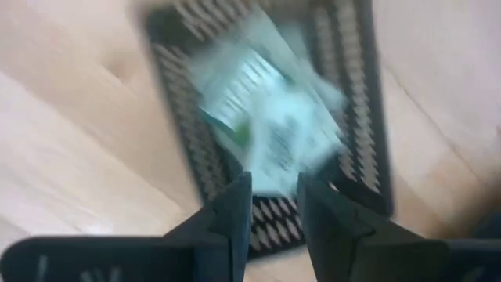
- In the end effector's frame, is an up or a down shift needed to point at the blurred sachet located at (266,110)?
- You'd move up.
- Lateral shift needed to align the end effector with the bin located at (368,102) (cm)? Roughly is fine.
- Looks like 6 cm right.
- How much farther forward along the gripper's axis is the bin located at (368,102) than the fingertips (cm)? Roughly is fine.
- About 5 cm, forward only.
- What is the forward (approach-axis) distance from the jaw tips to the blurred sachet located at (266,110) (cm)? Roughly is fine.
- Looks like 5 cm.
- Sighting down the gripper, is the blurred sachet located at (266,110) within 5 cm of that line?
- yes
